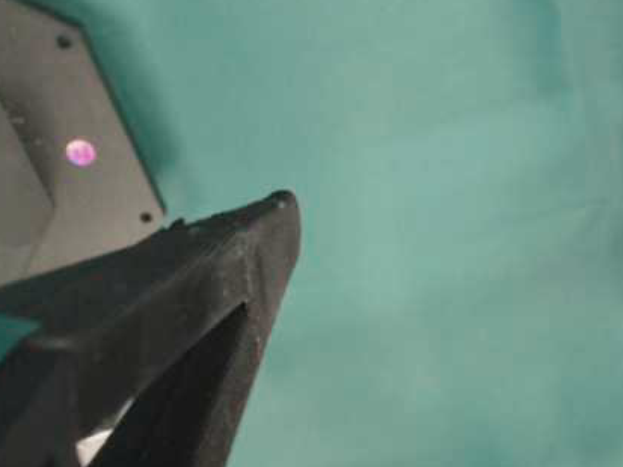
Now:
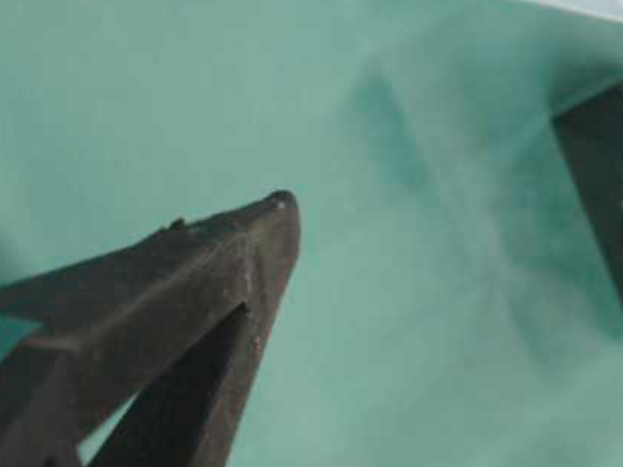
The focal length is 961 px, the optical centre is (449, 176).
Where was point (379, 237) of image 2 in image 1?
[498, 134]
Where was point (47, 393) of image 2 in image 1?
on the gripper
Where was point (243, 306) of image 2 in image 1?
on the gripper
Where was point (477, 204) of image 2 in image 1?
[610, 128]
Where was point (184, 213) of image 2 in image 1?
[309, 59]
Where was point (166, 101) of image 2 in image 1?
out of view
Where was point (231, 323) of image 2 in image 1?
on the gripper
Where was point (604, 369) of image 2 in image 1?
out of view
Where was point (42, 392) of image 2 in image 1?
on the gripper
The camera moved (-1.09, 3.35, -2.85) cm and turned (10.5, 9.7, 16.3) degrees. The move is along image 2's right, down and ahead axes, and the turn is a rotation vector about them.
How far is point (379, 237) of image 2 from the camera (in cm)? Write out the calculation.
Match in image 1: (498, 134)
Lens distortion: small
With the camera's turn undone = (498, 134) rotated by (-10.5, -9.7, -16.3) degrees = (348, 320)
Parallax in y = 320 - 237 = 83 px
Pixels from centre = 320 - 176 = 144 px
Depth = (focal length × move down - pixels from centre × move ahead) / parallax = (961 × 3.35 - 144 × (-2.85)) / 83 = (3219.35 - (-410.4)) / 83 = 3629.75 / 83 = 43.7 cm
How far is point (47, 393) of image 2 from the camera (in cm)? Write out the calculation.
Match in image 1: it moves with the camera, so can't triangulate
Depth ≈ 9.0 cm
